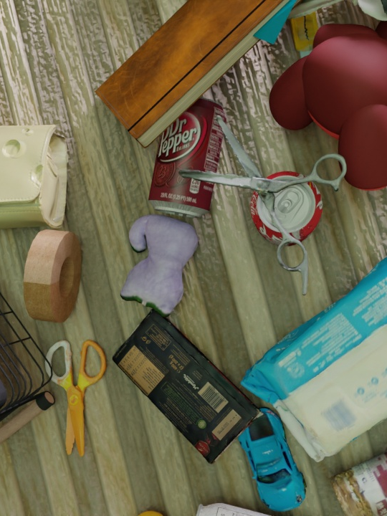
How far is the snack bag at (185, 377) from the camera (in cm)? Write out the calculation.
Opposite edges: (132, 333), (236, 438)
Physical size across the line of sight ≈ 15.1 cm
Size in the image = √((236 - 132)² + (438 - 333)²) = 148 px
Focal length ≈ 660 px
Distance from the camera = focal length · physical size / size in the image = 660 · 15.1 / 148 = 67.3 cm
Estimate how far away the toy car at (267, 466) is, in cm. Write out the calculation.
Opposite edges: (260, 408), (297, 507)
Physical size across the line of sight ≈ 10.6 cm
Size in the image = √((297 - 260)² + (507 - 408)²) = 106 px
Distance from the camera = focal length · physical size / size in the image = 660 · 10.6 / 106 = 66.0 cm
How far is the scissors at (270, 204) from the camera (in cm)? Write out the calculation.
Opposite edges: (179, 172), (319, 219)
Physical size across the line of sight ≈ 12.7 cm
Size in the image = √((319 - 179)² + (219 - 172)²) = 148 px
Distance from the camera = focal length · physical size / size in the image = 660 · 12.7 / 148 = 56.6 cm
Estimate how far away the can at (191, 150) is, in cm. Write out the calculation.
Opposite edges: (200, 98), (179, 214)
Physical size across the line of sight ≈ 11.9 cm
Size in the image = √((200 - 179)² + (214 - 98)²) = 118 px
Distance from the camera = focal length · physical size / size in the image = 660 · 11.9 / 118 = 66.6 cm
